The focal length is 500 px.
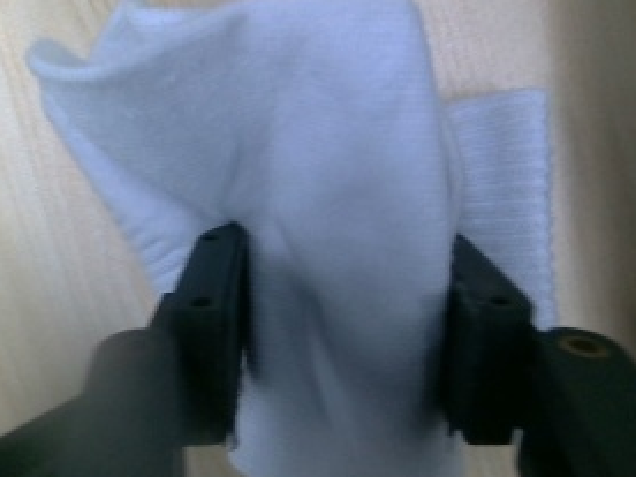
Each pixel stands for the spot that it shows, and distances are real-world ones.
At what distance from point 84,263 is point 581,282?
0.125 metres

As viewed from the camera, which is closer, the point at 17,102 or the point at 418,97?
the point at 418,97

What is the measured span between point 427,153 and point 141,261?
0.073m

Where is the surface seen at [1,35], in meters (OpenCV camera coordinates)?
(-0.077, -0.050, 0.116)

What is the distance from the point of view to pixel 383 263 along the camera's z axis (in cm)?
8.5

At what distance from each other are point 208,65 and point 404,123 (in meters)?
0.037

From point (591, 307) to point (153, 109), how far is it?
11.0 centimetres

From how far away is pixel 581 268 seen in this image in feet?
0.404

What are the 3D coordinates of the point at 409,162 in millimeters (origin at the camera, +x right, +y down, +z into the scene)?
(15, -12, 83)

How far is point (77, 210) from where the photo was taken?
125 millimetres

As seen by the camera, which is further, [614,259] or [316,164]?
[614,259]

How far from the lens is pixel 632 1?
0.358 ft

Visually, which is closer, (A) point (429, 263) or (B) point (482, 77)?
(A) point (429, 263)

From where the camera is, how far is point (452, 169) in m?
0.095

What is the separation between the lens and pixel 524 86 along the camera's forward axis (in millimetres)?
114

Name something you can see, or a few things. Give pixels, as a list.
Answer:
- cloth (314, 132)

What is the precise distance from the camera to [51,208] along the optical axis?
0.411 ft

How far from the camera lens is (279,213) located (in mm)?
90
